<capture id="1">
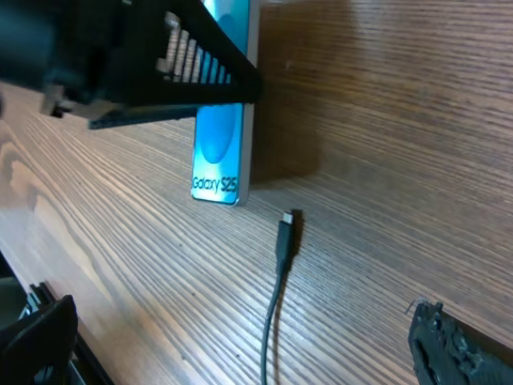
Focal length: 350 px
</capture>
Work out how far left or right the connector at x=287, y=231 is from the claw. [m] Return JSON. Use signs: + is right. {"right_m": 0.026}
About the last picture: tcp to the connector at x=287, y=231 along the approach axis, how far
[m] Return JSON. {"value_m": 0.118}
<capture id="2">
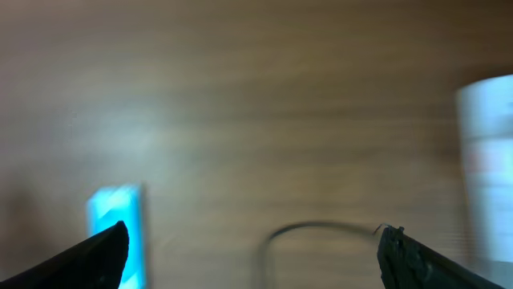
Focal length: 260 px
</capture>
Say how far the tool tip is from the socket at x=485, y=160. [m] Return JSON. {"value_m": 0.260}
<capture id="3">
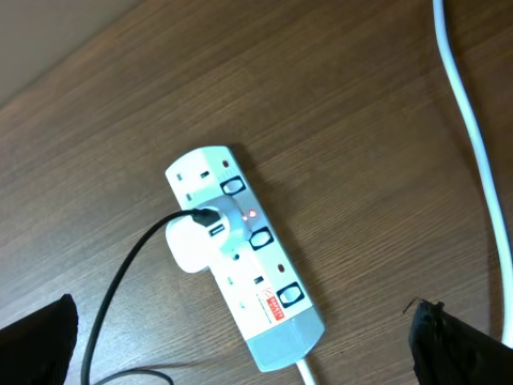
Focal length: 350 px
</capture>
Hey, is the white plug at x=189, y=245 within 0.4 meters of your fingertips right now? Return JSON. {"value": true}
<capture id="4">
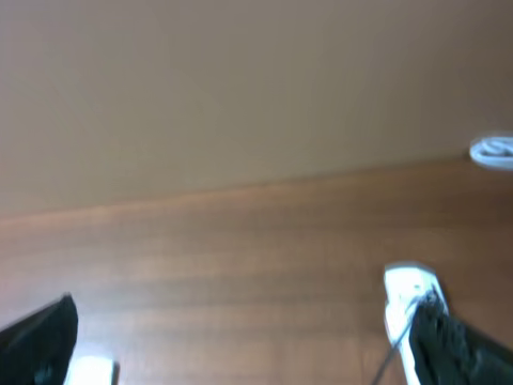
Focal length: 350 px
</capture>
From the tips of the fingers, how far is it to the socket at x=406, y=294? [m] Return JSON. {"value_m": 0.422}
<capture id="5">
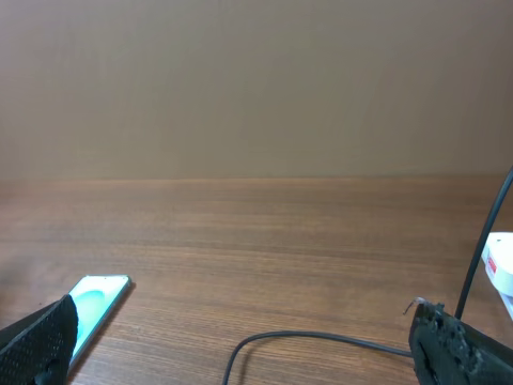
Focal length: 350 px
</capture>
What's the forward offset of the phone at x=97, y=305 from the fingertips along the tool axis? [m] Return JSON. {"value_m": 0.216}
